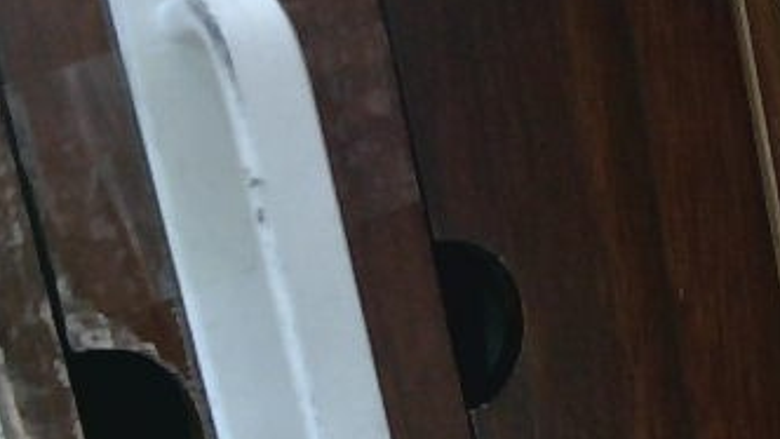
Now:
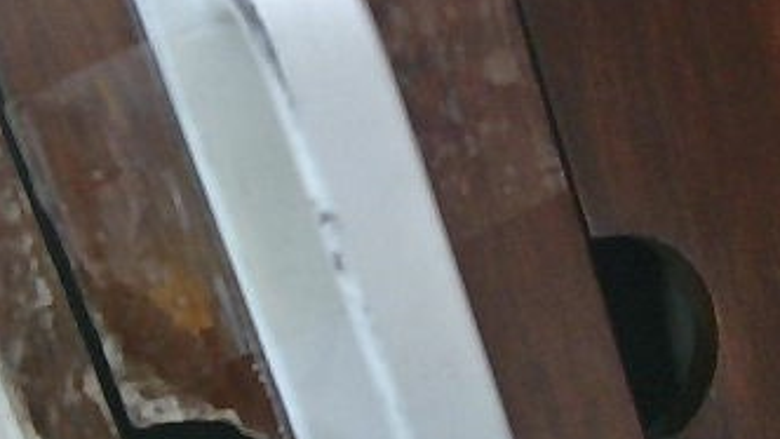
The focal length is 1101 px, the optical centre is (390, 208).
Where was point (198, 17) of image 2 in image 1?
[160, 35]
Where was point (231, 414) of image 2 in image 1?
[151, 346]
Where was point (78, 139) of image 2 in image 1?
[57, 119]
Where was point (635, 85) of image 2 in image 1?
[475, 129]
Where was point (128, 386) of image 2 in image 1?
[73, 316]
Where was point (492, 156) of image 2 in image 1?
[366, 169]
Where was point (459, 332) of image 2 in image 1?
[343, 277]
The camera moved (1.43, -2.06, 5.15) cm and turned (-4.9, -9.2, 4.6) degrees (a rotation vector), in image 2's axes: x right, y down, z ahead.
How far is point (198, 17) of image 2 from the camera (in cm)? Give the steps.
Match in image 1: (160, 35)
Lens distortion: small
Corrected for the turn = (160, 35) rotated by (4.9, 9.2, -4.6) degrees = (321, -46)
Parallax in x = 321 - 198 = 123 px
Pixels from centre = 321 - 390 = -69 px
Depth = (focal length * move right - pixels from centre * move ahead) / parallax = (1101 * 1.43 - (-69) * 5.15) / 123 = (1574.43 - (-355.35)) / 123 = 1929.78 / 123 = 15.7 cm
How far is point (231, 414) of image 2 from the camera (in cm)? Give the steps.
Match in image 1: (151, 346)
Lens distortion: small
Corrected for the turn = (151, 346) rotated by (4.9, 9.2, -4.6) degrees = (340, 260)
Parallax in y = 260 - 414 = -154 px
Pixels from centre = 260 - 208 = 52 px
Depth = (focal length * move down - pixels from centre * move ahead) / parallax = (1101 * (-2.06) - 52 * 5.15) / (-154) = (-2268.06 - 267.8) / (-154) = -2535.86 / (-154) = 16.5 cm
